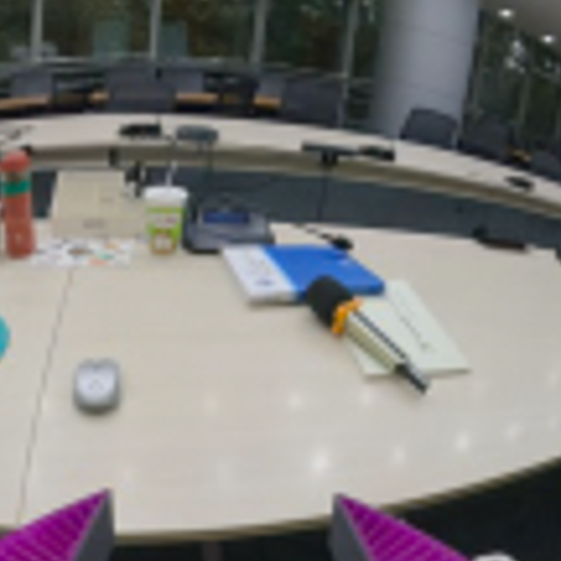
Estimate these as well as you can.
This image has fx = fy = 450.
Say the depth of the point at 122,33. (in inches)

about 178.1 inches

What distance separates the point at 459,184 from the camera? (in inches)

about 94.0 inches

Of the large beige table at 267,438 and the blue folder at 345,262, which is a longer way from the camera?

the blue folder

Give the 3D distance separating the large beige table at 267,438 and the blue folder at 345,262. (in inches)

about 20.8 inches

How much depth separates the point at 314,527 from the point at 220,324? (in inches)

about 11.6 inches

